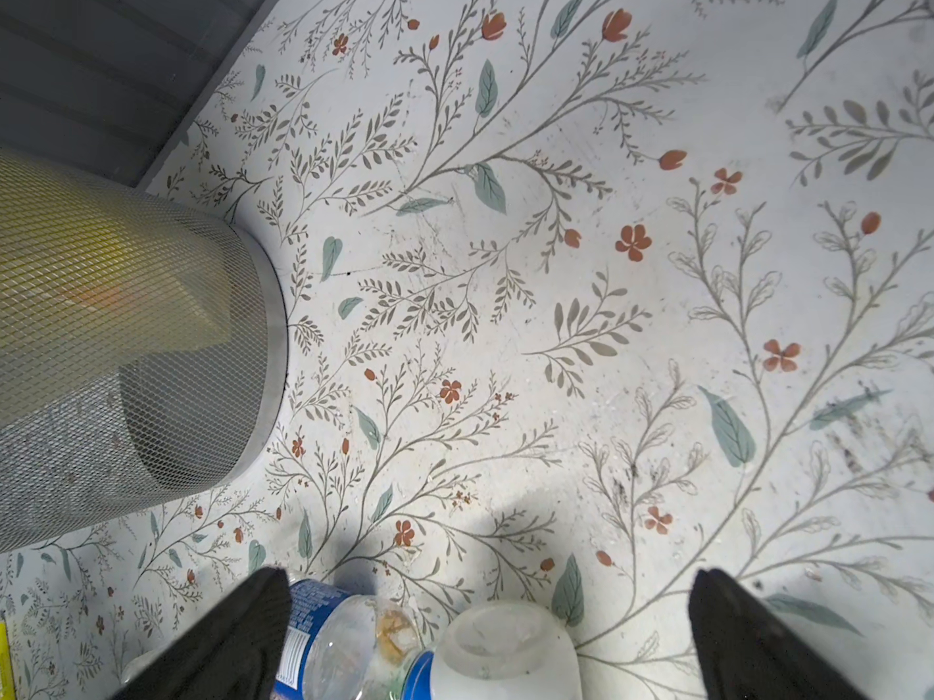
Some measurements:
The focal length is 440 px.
Input: In the camera on the hand, the blue-labelled bottle seen at 353,672 is how much up or down from the gripper center line?
Options: 16.3cm up | 16.3cm down
Output: 16.3cm down
Input: Find the gripper displacement, left-right and up-down in the camera view, that aligns it with the white bottle seen at 507,697.
Options: 0.4cm to the right; 11.0cm down | 0.4cm to the right; 11.0cm up
Output: 0.4cm to the right; 11.0cm down
Input: tcp to the white bottle seen at 507,697 along the approach axis, how far
Options: 3.7cm | 7.3cm | 1.9cm | 14.5cm
Output: 3.7cm
Input: Should the hand be moved left or right to match up with the blue-labelled bottle seen at 353,672?
Options: left | right
Output: left
